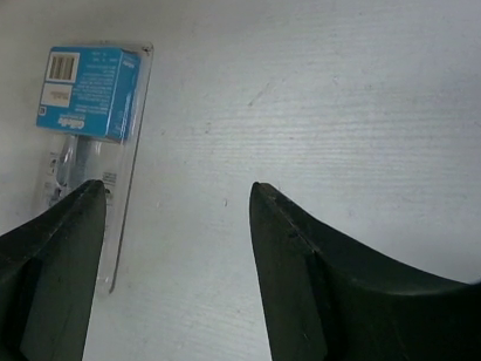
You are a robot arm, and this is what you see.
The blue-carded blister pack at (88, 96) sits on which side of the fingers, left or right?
left
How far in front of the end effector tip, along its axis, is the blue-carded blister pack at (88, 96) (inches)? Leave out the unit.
6.5
